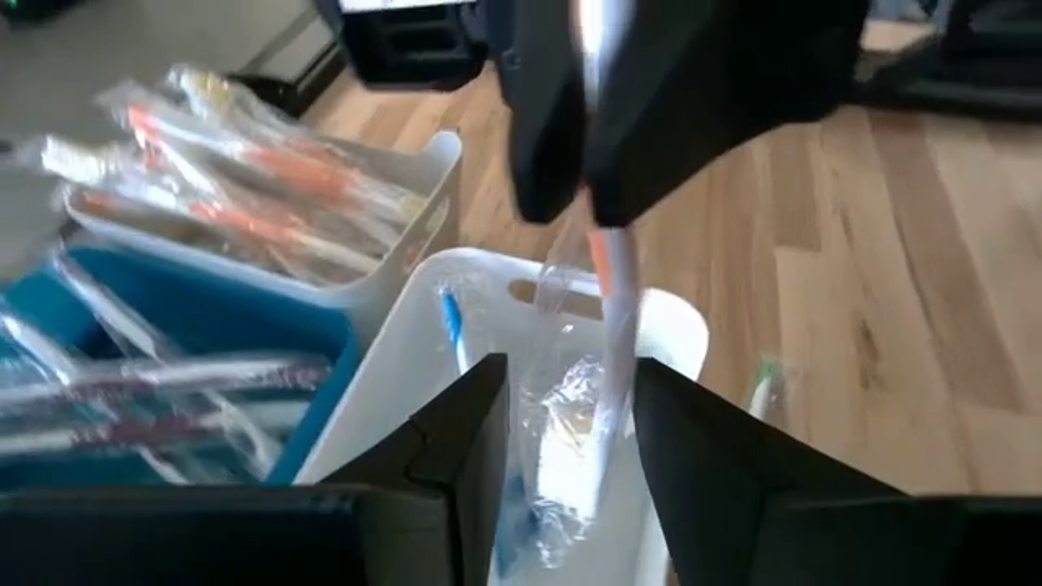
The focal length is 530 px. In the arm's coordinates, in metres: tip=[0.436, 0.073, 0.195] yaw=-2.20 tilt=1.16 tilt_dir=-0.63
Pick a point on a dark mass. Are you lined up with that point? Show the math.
Dark mass: pixel (684, 98)
Going straight down, the gripper lands at: (573, 388)
Error right in the picture ≈ 0.010 m
Error up in the picture ≈ 0.005 m
Picture right, in the arm's axes = (cos(yaw), sin(yaw)) = (cos(-2.20), sin(-2.20)) = (-0.589, -0.808)
Picture up, in the arm's axes = (-sin(yaw), cos(yaw)) = (0.808, -0.589)
Move = error right · picture right + error up · picture up = 0.010 · (-0.589, -0.808) + 0.005 · (0.808, -0.589) = (-0.002, -0.011) m
Goal = tip + move = (0.436, 0.073) + (-0.002, -0.011) = (0.434, 0.062) m
Distance to move = √((-0.002)² + (-0.011)²) = 0.011 m
Lined up (within 0.02 m)? 0.011 < 0.02, so yes
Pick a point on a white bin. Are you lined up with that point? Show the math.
White bin: pixel (684, 326)
Going straight down, the gripper lands at: (573, 388)
Error right in the picture ≈ 0.063 m
Error up in the picture ≈ 0.099 m
Picture right, in the arm's axes = (cos(yaw), sin(yaw)) = (cos(-2.20), sin(-2.20)) = (-0.589, -0.808)
Picture up, in the arm's axes = (-sin(yaw), cos(yaw)) = (0.808, -0.589)
Move = error right · picture right + error up · picture up = 0.063 · (-0.589, -0.808) + 0.099 · (0.808, -0.589) = (0.043, -0.109) m
Goal = tip + move = (0.436, 0.073) + (0.043, -0.109) = (0.479, -0.036) m
Distance to move = √(0.043² + (-0.109)²) = 0.117 m
Lined up (within 0.02 m)? 0.117 ≥ 0.02, so no
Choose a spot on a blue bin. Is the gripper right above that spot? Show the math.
Blue bin: pixel (194, 326)
Going straight down, the gripper lands at: (573, 388)
Error right in the picture ≈ -0.193 m
Error up in the picture ≈ 0.131 m
Picture right, in the arm's axes = (cos(yaw), sin(yaw)) = (cos(-2.20), sin(-2.20)) = (-0.589, -0.808)
Picture up, in the arm's axes = (-sin(yaw), cos(yaw)) = (0.808, -0.589)
Move = error right · picture right + error up · picture up = -0.193 · (-0.589, -0.808) + 0.131 · (0.808, -0.589) = (0.220, 0.079) m
Goal = tip + move = (0.436, 0.073) + (0.220, 0.079) = (0.656, 0.152) m
Distance to move = √(0.220² + 0.079²) = 0.234 m
Lined up (within 0.02 m)? 0.234 ≥ 0.02, so no
